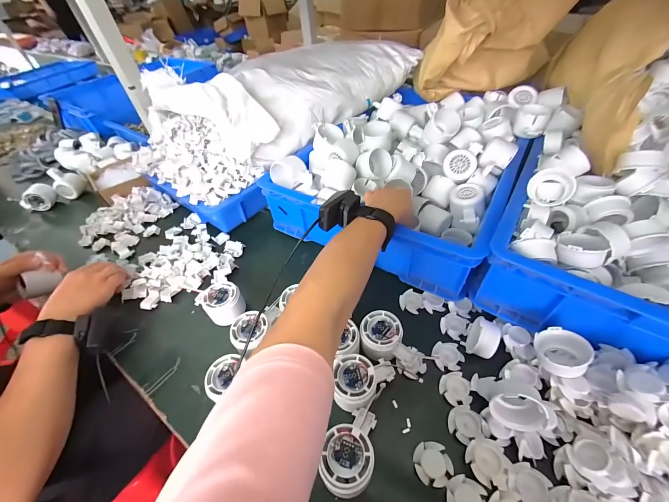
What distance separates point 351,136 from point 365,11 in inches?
46.08

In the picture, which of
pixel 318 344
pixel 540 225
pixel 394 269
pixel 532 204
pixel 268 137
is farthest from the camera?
pixel 268 137

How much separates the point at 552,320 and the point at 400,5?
151.0 centimetres

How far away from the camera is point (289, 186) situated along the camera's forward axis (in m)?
0.528

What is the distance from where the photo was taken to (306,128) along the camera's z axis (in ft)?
2.059

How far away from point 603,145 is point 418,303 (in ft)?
1.188

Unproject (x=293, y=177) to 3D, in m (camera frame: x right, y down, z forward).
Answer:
(-0.076, -0.136, 0.521)

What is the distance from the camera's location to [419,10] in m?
1.258

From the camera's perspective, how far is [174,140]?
62.4 cm

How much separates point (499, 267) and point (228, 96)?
0.556 meters

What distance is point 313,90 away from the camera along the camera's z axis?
62.5 cm

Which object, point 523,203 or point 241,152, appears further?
point 241,152

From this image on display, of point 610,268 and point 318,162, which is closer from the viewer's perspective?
point 610,268

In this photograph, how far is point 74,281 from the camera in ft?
1.468

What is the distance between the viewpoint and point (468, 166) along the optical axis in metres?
0.509

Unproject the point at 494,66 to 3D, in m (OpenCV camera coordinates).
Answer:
(0.391, -0.451, 0.687)

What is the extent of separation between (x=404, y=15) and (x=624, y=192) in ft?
4.437

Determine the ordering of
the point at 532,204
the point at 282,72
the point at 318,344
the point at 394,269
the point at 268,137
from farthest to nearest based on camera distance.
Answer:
the point at 282,72 → the point at 268,137 → the point at 394,269 → the point at 532,204 → the point at 318,344

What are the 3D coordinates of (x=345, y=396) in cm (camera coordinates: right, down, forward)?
(1.3, 17.3, 33.4)

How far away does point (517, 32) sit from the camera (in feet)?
2.011

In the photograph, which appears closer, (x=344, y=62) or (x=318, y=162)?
(x=318, y=162)

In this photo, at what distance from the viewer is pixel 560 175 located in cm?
40.7

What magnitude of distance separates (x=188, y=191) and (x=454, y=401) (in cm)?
60.6
